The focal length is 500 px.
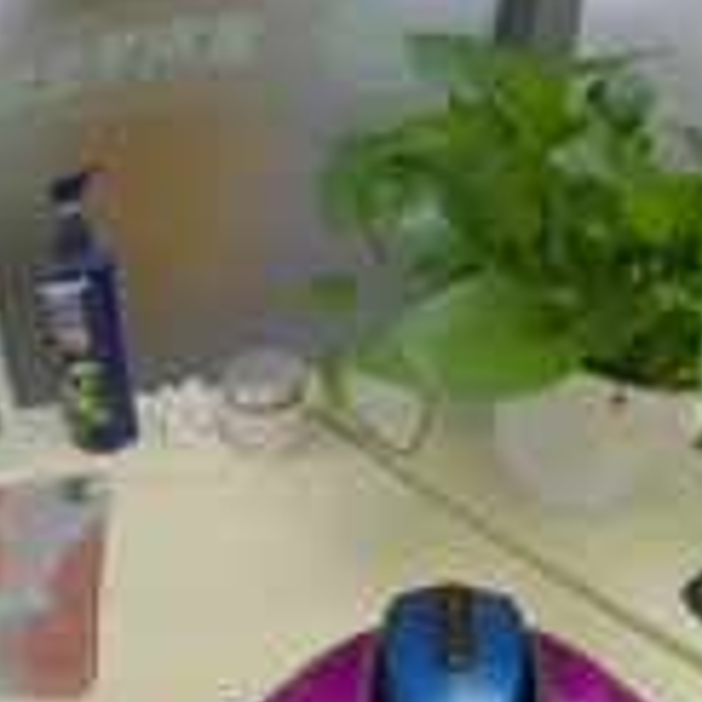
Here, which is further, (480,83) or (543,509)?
(543,509)

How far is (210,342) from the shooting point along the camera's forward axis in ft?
1.987

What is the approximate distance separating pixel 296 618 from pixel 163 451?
208 millimetres

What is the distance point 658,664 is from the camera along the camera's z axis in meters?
0.226

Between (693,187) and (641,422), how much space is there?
6.44 inches

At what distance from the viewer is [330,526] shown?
346 millimetres

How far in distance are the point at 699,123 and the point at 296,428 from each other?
701 mm

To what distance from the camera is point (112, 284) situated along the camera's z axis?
14.44 inches

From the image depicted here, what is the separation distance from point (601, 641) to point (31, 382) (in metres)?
0.679

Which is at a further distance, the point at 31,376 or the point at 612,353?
the point at 31,376

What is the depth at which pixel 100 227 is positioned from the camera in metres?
0.512

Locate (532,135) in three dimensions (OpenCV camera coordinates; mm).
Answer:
(89, -120, 240)

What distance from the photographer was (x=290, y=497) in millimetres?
371

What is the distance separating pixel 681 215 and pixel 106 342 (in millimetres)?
426

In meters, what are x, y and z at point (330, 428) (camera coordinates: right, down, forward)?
(-0.019, 0.069, 0.455)

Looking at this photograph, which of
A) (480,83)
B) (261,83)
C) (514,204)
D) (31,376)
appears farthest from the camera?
(31,376)

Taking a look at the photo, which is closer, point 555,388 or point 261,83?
point 555,388

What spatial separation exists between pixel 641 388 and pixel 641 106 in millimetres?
215

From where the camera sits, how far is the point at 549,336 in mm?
240

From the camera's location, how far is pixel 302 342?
0.632 metres

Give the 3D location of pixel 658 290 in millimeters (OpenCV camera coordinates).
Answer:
(150, -37, 217)

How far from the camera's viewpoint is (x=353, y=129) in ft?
1.723

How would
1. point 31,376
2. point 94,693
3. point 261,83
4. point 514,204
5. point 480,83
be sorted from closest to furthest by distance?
1. point 94,693
2. point 480,83
3. point 514,204
4. point 261,83
5. point 31,376
